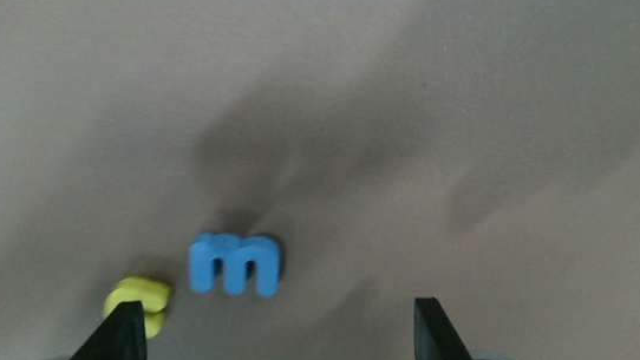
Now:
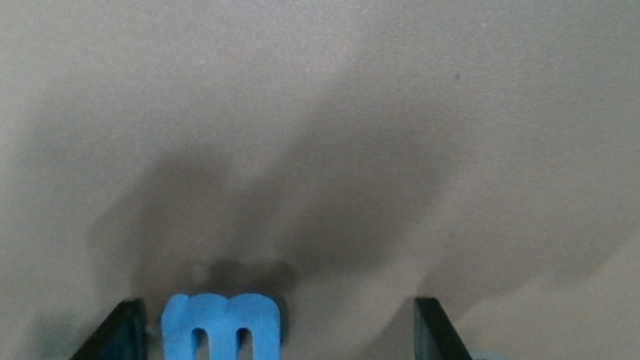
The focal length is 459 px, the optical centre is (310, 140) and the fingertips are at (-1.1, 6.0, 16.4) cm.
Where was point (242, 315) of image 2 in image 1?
[251, 251]
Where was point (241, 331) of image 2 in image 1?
[249, 263]
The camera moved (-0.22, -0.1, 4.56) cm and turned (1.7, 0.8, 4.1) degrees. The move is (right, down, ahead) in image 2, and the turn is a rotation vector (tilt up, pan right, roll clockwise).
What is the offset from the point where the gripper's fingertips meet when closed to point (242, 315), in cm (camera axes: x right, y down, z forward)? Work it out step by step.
In image 1: (251, 251)
Lens distortion: small
With the camera's turn undone = (251, 251) rotated by (-1.7, -0.8, -4.1) degrees = (253, 270)
Parallax in y = 270 - 315 = -45 px
Pixels from centre = 270 - 140 = 130 px
Depth = (focal length × move down - pixels from centre × move ahead) / parallax = (459 × (-0.1) - 130 × 4.56) / (-45) = (-45.9 - 592.8) / (-45) = -638.7 / (-45) = 14.2 cm
Right of the camera = (x - centre x) × depth / focal length = (242 - 310) × 14.2 / 459 = -2.1 cm
Down from the camera = (y - centre y) × depth / focal length = (315 - 140) × 14.2 / 459 = 5.4 cm
From the fingertips = (right, down, depth) - fingertips = (-2.1, 5.4, 14.2) - (-1.1, 6.0, 16.4) = (-1.0, -0.6, -2.2) cm
Would closing now pinch that exact spot? yes
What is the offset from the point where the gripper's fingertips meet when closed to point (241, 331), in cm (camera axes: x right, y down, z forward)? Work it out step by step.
In image 1: (249, 263)
Lens distortion: small
With the camera's turn undone = (249, 263) rotated by (-1.7, -0.8, -4.1) degrees = (251, 282)
Parallax in y = 282 - 331 = -49 px
Pixels from centre = 282 - 140 = 142 px
Depth = (focal length × move down - pixels from centre × move ahead) / parallax = (459 × (-0.1) - 142 × 4.56) / (-49) = (-45.9 - 647.52) / (-49) = -693.42 / (-49) = 14.2 cm
Right of the camera = (x - centre x) × depth / focal length = (241 - 310) × 14.2 / 459 = -2.1 cm
Down from the camera = (y - centre y) × depth / focal length = (331 - 140) × 14.2 / 459 = 5.9 cm
From the fingertips = (right, down, depth) - fingertips = (-2.1, 5.9, 14.2) - (-1.1, 6.0, 16.4) = (-1.0, -0.1, -2.2) cm
Would closing now pinch that exact spot? yes
